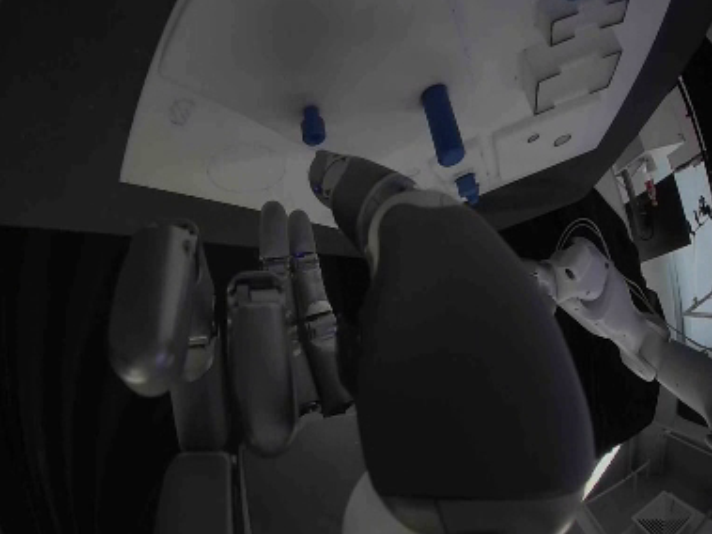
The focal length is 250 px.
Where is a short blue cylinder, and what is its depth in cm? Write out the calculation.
Pixel: (444, 130)
Edges: (432, 85), (453, 163)
Size in pixels = sqrt((453 - 432)**2 + (163 - 85)**2) = 81 px
Physical size ~ 3.8 cm
Distance from the camera = focal length * physical size / size in pixels = 250 * 3.8 / 81 = 11.7 cm
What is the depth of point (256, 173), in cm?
18.5
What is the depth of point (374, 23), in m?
0.088
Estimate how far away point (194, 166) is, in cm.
15.1
